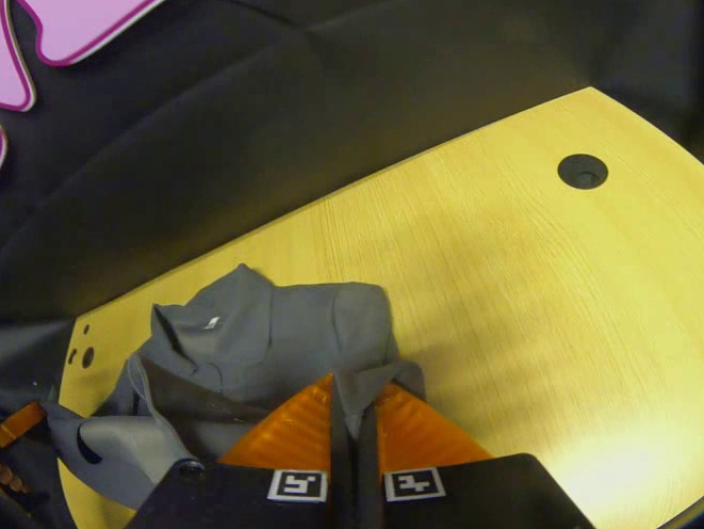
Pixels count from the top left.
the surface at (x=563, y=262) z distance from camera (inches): 9.9
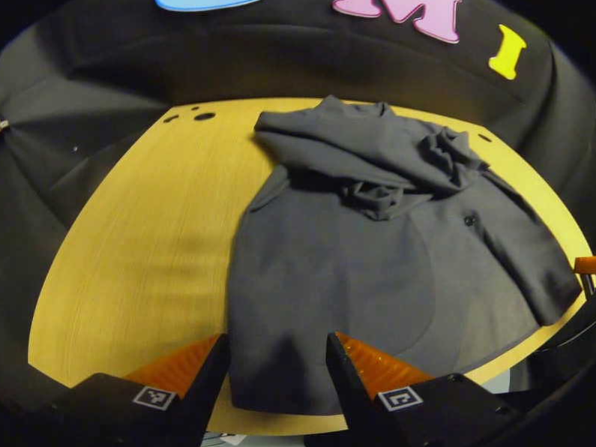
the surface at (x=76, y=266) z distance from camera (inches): 7.8
